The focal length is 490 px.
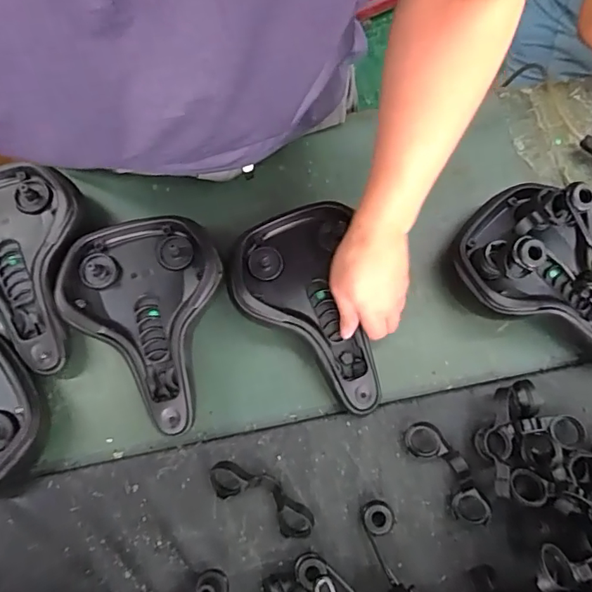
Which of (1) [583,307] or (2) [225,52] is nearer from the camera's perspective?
(2) [225,52]

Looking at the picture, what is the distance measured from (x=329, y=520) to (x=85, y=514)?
0.889ft

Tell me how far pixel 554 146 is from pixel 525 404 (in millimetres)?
374

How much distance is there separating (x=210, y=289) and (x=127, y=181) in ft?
0.71

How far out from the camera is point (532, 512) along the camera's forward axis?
1.733ft

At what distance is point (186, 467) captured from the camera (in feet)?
1.82

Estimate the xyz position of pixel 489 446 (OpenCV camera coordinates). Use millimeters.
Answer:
(225, 175, 566)

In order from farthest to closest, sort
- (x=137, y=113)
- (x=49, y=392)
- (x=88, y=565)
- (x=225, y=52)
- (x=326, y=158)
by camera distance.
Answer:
(x=326, y=158) > (x=49, y=392) > (x=88, y=565) > (x=137, y=113) > (x=225, y=52)

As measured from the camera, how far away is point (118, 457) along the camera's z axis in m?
0.57

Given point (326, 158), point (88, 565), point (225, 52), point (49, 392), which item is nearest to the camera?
point (225, 52)

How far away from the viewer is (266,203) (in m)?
0.67

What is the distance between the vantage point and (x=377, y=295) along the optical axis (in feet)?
1.61

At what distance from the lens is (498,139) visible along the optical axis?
0.70 meters

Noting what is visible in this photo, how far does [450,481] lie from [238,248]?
0.37m

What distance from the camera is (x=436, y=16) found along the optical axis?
34.7 centimetres

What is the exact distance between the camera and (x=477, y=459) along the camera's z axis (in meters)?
0.56

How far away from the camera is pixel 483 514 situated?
1.793ft

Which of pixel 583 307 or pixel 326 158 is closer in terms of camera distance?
pixel 583 307

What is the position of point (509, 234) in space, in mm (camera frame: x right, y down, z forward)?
(249, -72, 566)

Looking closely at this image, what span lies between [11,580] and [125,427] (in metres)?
0.19

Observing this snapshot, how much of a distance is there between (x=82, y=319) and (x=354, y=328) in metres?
0.30

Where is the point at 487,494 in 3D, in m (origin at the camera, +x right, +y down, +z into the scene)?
(0.214, 0.223, 0.544)
